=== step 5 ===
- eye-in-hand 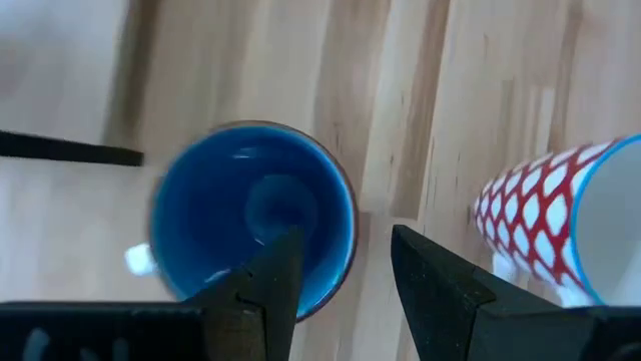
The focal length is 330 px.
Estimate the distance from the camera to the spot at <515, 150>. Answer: about 238 millimetres
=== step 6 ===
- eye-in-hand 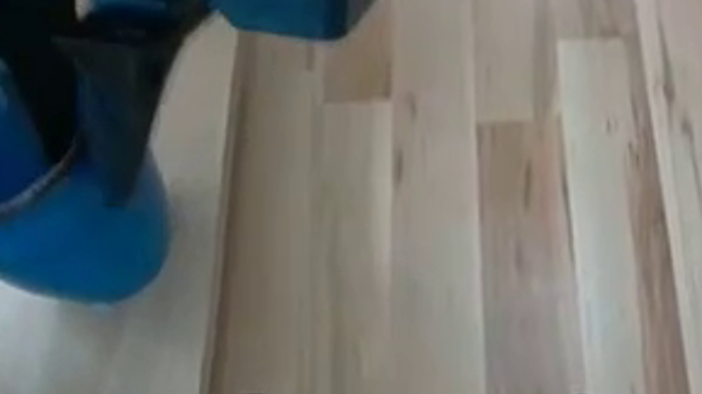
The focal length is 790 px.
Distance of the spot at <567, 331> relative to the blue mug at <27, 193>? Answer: about 234 millimetres
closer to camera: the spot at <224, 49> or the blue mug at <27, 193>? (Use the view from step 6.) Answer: the blue mug at <27, 193>
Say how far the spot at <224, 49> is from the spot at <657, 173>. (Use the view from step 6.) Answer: about 223 millimetres
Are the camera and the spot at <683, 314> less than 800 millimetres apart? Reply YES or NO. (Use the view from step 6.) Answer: YES
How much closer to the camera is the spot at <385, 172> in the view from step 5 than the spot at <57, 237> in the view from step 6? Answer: 38 millimetres
